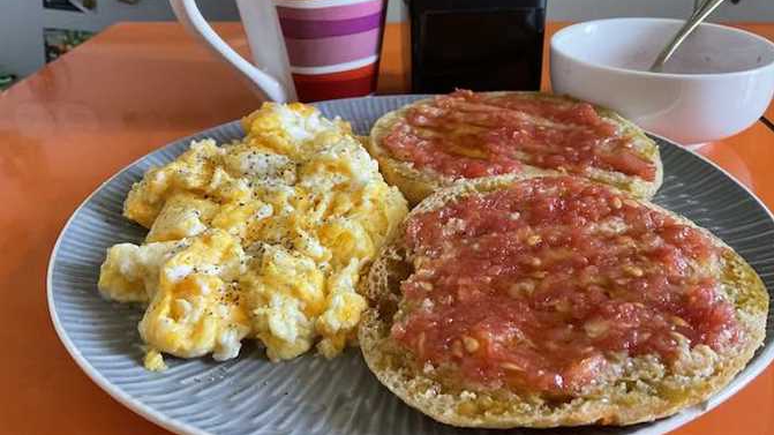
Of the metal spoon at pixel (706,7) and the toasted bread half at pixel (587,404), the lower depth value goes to the toasted bread half.
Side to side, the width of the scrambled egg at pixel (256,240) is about 3.4 inches.
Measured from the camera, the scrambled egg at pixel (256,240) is 16.0 inches away.
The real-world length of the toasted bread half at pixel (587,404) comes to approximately 4.8 inches.
